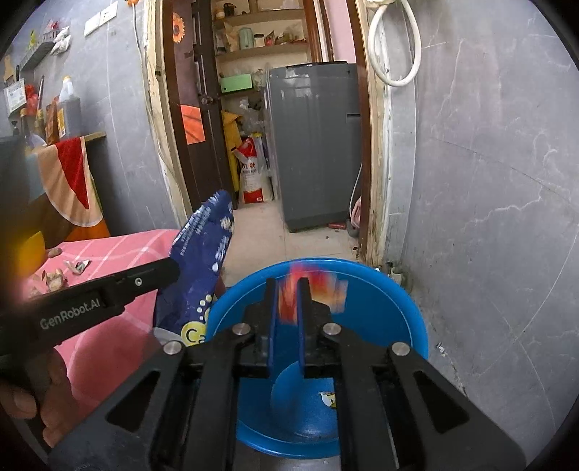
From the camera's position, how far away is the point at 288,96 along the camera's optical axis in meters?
0.854

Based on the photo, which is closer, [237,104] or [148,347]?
[148,347]

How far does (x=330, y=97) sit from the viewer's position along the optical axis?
0.872 m

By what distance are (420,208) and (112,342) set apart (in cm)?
82.3

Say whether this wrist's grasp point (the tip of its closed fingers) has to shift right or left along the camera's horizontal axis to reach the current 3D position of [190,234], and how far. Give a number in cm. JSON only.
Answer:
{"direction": "left", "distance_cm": 7.5}

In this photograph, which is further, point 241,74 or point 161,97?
point 241,74

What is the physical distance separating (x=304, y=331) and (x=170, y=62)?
34.18 inches

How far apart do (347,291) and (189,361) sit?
0.926 feet

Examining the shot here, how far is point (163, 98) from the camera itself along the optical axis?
1.760 feet

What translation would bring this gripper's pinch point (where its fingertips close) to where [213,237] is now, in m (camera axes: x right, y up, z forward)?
(-0.061, 0.030, 0.048)

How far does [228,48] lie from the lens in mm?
1330

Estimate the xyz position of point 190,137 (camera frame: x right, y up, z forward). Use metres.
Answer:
(-0.639, 0.627, 1.306)

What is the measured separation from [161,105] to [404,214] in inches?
36.27

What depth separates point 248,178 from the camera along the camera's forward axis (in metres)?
1.547

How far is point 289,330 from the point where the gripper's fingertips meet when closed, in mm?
291

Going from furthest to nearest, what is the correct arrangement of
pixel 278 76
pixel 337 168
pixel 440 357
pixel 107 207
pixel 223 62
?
1. pixel 223 62
2. pixel 337 168
3. pixel 278 76
4. pixel 107 207
5. pixel 440 357

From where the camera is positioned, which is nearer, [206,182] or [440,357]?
[440,357]

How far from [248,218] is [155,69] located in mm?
1067

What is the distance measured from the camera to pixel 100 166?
0.580 meters

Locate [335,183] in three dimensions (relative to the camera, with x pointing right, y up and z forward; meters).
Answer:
(0.251, 0.233, 1.080)

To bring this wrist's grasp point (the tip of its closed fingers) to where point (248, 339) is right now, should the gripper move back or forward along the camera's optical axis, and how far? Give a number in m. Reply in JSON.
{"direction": "back", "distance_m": 0.057}

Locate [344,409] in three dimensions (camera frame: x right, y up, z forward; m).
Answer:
(0.016, -0.048, 0.044)

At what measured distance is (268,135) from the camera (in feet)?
3.778

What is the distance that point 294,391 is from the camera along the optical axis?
14.32 inches

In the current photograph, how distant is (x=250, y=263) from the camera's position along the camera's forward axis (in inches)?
40.74

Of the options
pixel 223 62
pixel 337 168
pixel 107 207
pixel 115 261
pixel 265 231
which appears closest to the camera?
pixel 115 261

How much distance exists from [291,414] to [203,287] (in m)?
0.351
